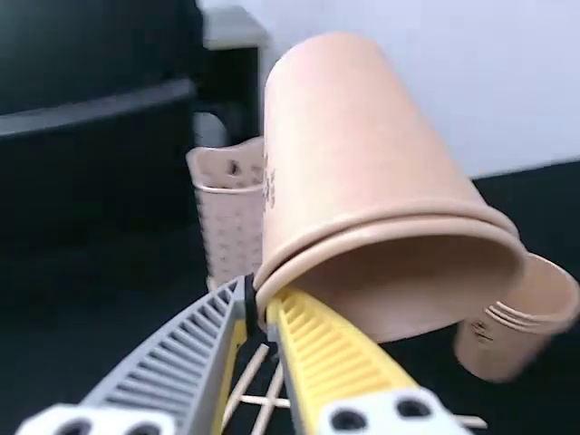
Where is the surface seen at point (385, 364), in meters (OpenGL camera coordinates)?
(0.022, -0.032, -0.086)

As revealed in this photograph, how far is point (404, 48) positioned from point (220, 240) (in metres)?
0.940

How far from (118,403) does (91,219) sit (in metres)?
0.486

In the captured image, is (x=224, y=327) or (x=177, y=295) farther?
(x=177, y=295)

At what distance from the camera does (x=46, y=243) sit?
1.559 feet

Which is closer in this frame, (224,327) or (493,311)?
(224,327)

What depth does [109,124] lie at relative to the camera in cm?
47.8

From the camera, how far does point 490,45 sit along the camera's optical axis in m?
0.883

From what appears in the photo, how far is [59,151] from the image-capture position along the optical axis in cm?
47.2

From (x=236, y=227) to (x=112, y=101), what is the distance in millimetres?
233

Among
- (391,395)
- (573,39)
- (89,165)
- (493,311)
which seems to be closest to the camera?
(391,395)

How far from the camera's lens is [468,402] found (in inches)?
12.92

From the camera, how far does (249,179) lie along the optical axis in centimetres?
42.7

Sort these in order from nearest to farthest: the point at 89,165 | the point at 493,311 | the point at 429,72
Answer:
the point at 493,311 < the point at 89,165 < the point at 429,72

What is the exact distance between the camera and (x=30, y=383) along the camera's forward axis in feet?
1.131

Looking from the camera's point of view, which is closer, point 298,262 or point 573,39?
point 298,262

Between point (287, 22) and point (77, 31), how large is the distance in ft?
3.994

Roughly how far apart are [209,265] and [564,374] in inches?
13.32

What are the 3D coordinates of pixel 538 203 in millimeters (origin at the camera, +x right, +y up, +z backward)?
(321, 11, -514)

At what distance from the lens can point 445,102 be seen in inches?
40.15

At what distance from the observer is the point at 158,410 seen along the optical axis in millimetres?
76

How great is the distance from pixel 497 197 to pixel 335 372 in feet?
1.687

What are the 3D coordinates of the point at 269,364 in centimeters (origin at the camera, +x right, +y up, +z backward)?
(-0.9, -13.1, -35.4)
